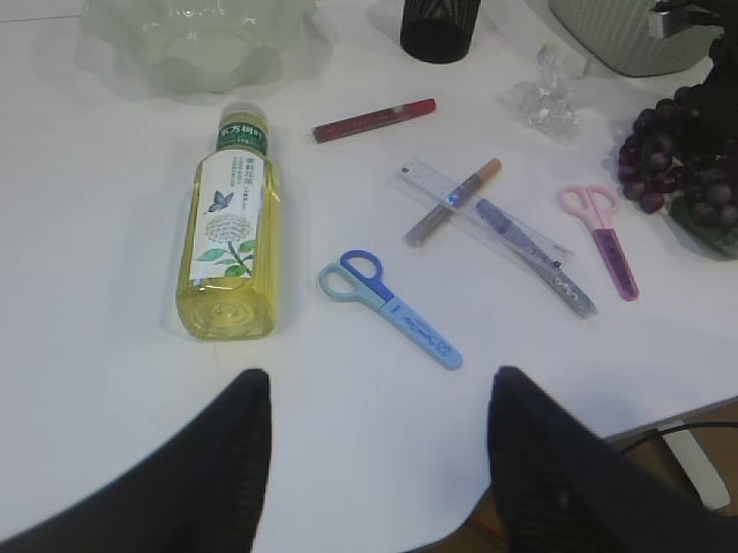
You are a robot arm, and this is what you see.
If the picture were mirrored vertically, on which side of the scissors located at (370, 290) would the bottle located at (228, 270) show up, right or left? Answer: left
Panning which way, right or left, would bring the bottle located at (228, 270) through the centre of the view before it exits? Answer: left
